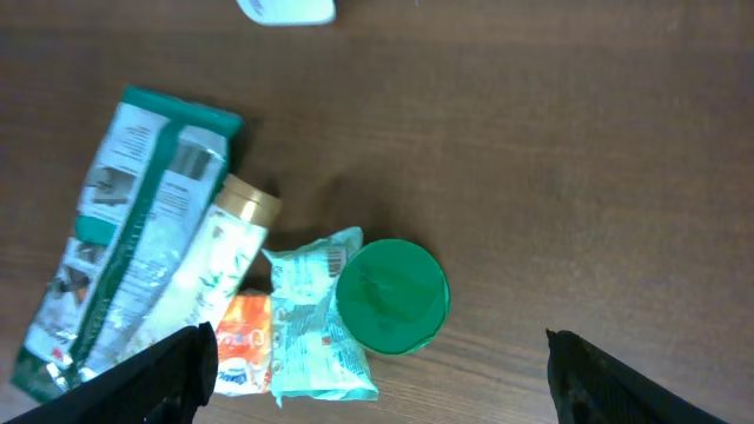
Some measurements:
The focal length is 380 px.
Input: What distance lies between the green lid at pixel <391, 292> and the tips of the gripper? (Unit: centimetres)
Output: 12.7
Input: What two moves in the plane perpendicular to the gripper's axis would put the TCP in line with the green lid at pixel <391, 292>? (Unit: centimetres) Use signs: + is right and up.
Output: [1.0, -6.4]
